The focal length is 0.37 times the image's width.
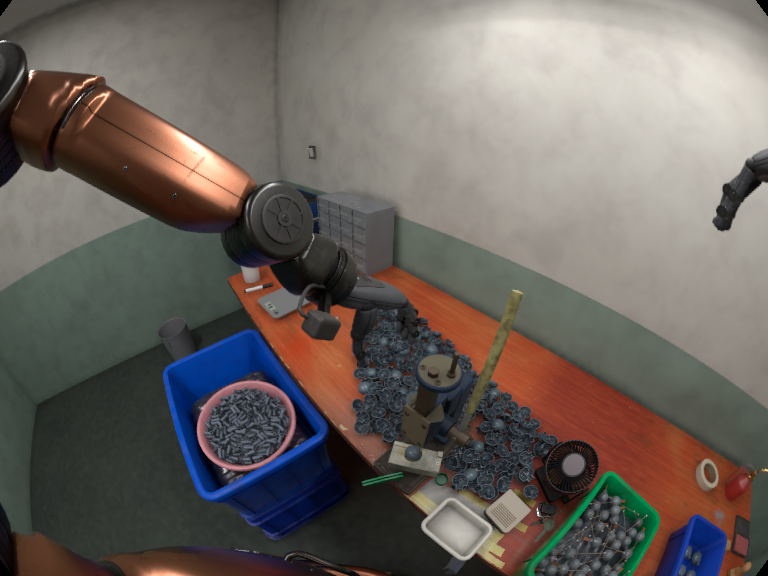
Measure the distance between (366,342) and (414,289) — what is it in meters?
0.39

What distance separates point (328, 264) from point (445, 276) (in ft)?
3.14

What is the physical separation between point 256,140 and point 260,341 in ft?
5.09

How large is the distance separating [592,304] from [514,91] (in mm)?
700

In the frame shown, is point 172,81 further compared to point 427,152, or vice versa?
point 172,81

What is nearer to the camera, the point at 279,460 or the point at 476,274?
the point at 279,460

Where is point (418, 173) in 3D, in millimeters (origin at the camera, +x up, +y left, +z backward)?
(459, -138, -1069)

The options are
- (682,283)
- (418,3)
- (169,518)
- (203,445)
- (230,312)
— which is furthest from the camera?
(230,312)

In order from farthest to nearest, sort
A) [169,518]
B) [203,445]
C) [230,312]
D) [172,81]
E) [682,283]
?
[230,312] > [172,81] > [169,518] > [203,445] > [682,283]

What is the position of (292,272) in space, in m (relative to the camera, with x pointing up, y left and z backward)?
(0.014, 0.082, -0.243)

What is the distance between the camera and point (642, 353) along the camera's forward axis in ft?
2.00

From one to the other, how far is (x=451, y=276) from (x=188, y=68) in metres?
2.09

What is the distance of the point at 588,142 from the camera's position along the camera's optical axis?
0.56 metres

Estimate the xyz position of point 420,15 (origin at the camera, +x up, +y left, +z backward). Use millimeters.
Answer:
(1037, -139, -717)

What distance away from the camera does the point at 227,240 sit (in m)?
0.22

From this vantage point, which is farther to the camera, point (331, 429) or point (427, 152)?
point (331, 429)

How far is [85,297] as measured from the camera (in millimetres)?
1213

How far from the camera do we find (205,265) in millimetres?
1882

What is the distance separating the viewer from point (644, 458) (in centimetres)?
46.4

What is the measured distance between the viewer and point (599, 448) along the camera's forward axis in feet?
1.76

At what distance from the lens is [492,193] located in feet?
2.84

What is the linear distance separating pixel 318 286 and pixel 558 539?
604mm

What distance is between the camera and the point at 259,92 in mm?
1572
